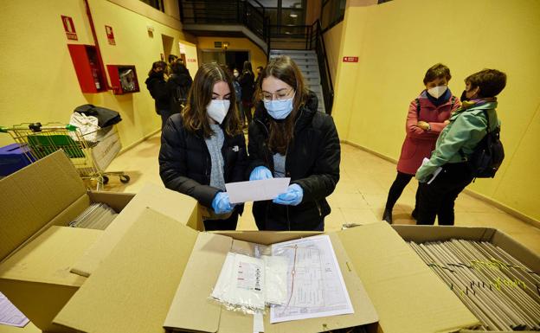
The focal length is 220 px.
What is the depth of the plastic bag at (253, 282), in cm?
75.1
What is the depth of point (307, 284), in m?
0.758
